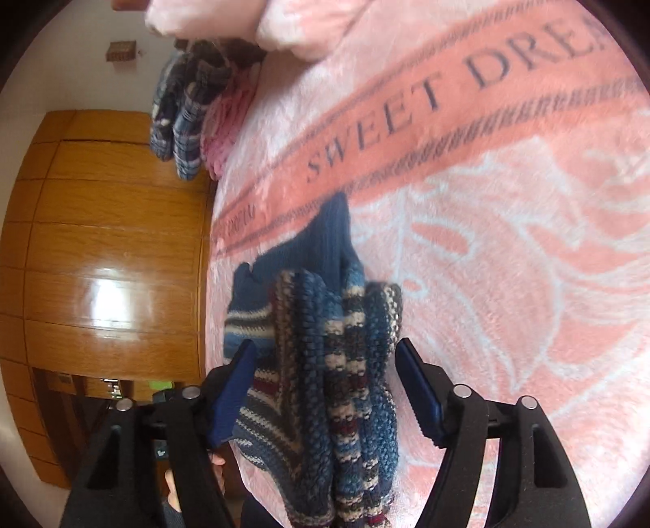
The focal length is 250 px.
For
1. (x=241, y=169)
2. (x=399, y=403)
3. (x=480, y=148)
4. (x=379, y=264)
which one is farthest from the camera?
(x=241, y=169)

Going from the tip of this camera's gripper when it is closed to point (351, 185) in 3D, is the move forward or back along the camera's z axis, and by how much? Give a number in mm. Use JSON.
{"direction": "forward", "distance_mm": 82}

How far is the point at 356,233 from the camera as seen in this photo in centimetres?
20.0

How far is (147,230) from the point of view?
1.56 meters

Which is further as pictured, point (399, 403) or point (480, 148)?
point (399, 403)

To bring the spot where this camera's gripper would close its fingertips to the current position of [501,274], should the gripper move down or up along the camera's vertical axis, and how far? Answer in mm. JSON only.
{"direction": "up", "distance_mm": 38}

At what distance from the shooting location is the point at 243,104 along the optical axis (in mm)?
634

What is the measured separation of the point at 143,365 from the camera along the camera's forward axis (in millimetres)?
1453

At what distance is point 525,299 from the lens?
9.3 centimetres

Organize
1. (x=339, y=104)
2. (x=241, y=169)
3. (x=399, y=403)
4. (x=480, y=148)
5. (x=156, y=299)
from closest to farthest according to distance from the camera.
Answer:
1. (x=480, y=148)
2. (x=399, y=403)
3. (x=339, y=104)
4. (x=241, y=169)
5. (x=156, y=299)

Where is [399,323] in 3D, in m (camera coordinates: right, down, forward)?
(0.045, 0.028, 0.146)

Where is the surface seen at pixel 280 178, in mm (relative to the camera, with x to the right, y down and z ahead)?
(-65, -145, 343)

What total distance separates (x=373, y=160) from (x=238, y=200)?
0.43m

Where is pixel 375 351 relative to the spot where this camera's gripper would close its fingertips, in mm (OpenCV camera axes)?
(28, 6, 9)

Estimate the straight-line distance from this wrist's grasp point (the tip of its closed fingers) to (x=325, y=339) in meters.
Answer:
0.007

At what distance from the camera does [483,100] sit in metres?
0.11

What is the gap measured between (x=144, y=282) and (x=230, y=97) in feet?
5.05

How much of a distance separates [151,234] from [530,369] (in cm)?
212.4

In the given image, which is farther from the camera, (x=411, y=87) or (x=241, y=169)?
(x=241, y=169)

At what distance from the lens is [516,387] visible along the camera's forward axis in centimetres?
8.9

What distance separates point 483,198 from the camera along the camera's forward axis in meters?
0.12

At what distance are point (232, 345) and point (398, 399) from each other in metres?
0.18

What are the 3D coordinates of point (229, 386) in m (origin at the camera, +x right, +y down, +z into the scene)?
(-0.036, 0.041, 0.083)

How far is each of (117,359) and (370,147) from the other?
6.947 feet

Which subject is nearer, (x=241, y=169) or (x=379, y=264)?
(x=379, y=264)

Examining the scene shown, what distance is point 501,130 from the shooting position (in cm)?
10.0
